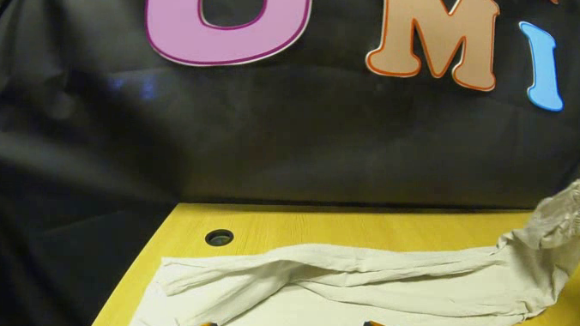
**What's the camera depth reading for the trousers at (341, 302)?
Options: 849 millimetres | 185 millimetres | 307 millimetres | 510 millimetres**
307 millimetres

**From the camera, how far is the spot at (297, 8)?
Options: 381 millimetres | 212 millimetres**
381 millimetres

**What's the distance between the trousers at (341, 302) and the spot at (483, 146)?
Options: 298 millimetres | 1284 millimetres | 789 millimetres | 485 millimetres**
485 millimetres

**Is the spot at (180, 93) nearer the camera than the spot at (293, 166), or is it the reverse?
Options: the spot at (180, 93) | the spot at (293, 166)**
the spot at (180, 93)

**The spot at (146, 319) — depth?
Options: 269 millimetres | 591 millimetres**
269 millimetres

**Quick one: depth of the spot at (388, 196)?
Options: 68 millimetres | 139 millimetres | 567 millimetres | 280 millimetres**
567 millimetres

